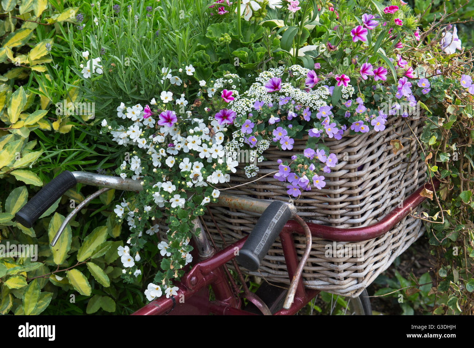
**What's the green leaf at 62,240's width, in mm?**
Close to 41 mm.

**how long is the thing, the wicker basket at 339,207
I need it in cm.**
I'd say 44.5 cm.

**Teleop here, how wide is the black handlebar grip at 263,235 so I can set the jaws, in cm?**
Looks like 3.5 cm.

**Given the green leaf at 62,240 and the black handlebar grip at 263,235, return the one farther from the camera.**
The green leaf is the farther one.

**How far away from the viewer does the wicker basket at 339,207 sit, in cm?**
Estimated at 100.8 cm.

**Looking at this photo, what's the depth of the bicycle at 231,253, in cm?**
The camera is 105.5 cm from the bicycle at 231,253.

